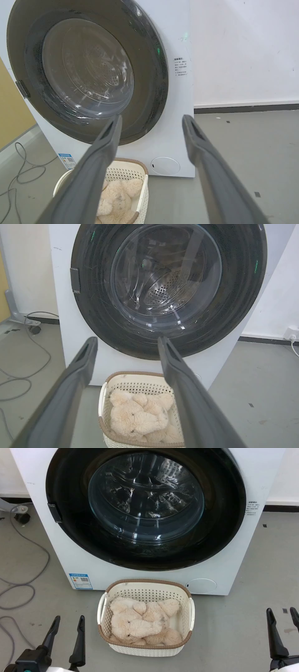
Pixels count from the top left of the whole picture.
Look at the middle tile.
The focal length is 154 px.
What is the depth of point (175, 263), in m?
0.456
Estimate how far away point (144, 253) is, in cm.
43.2
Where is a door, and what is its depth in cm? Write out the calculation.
Position in the image: (94, 305)
Edge pixels: (73, 291), (258, 291)
Size in the image = 258 - 73 = 185 px
Real size ≈ 49.5 cm
Distance = focal length * real size / size in the image = 154 * 49.5 / 185 = 41.2 cm
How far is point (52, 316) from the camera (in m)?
1.084
